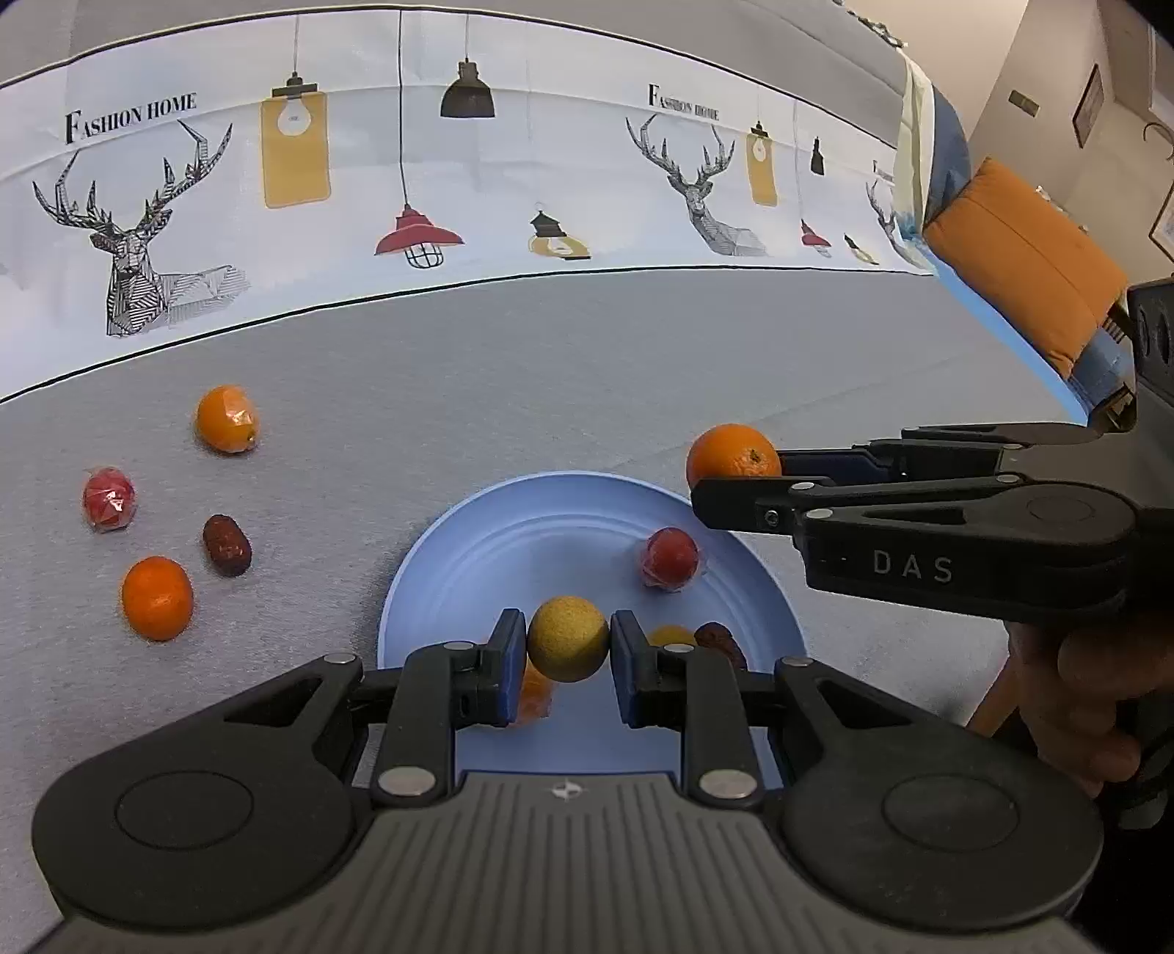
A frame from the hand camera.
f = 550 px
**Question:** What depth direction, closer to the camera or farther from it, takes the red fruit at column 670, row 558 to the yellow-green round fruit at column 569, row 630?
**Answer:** Closer

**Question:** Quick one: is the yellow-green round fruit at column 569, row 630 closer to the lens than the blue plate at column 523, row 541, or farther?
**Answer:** Closer

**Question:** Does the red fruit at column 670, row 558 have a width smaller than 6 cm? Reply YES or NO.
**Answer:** YES

